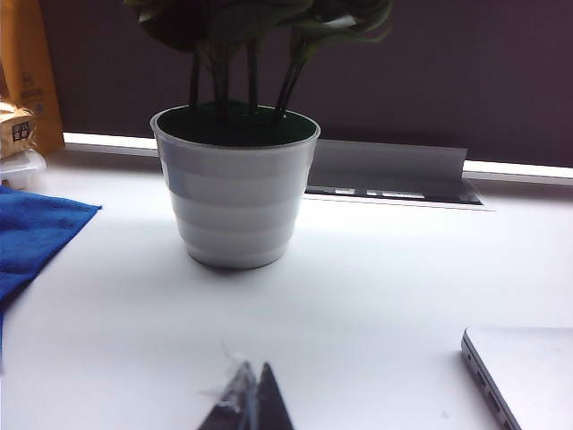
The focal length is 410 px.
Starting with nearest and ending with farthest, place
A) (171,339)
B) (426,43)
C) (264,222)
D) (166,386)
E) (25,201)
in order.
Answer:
1. (166,386)
2. (171,339)
3. (264,222)
4. (25,201)
5. (426,43)

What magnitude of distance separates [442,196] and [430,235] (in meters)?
0.131

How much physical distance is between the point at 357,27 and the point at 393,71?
1.208 ft

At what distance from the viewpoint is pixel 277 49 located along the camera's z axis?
618 mm

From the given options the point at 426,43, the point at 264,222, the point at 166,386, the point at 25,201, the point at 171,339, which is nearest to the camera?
the point at 166,386

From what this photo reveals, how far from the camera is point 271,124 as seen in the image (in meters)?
0.409

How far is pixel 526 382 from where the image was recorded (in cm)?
27.2

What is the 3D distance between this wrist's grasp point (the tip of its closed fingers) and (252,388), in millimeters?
197

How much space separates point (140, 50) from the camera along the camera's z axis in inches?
24.54

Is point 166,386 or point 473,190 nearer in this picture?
point 166,386

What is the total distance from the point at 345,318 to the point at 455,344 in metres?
0.089

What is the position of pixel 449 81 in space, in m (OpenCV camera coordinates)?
(0.243, -0.210, 0.638)

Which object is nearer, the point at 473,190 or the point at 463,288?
the point at 463,288

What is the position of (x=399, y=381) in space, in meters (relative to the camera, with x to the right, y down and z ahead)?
(0.075, 0.117, 0.290)

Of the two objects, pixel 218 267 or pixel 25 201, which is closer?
pixel 218 267

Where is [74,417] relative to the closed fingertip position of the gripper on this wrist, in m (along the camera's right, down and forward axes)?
(-0.124, 0.085, 0.152)

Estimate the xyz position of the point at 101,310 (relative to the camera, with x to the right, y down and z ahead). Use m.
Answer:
(-0.158, 0.077, 0.334)

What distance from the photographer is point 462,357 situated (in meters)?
0.316

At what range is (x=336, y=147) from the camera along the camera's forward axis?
25.30 inches

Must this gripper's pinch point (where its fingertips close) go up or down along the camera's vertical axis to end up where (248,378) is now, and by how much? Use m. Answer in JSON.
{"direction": "down", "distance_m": 0.075}

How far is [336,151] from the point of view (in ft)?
2.117

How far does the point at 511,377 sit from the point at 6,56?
2.201 feet

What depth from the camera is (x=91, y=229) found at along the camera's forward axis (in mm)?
447

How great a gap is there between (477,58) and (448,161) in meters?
0.159

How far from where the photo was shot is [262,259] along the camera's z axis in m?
0.399

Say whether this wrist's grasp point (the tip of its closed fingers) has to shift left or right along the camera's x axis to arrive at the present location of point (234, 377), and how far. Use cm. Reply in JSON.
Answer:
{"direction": "left", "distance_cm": 3.2}

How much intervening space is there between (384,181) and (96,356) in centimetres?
47.4
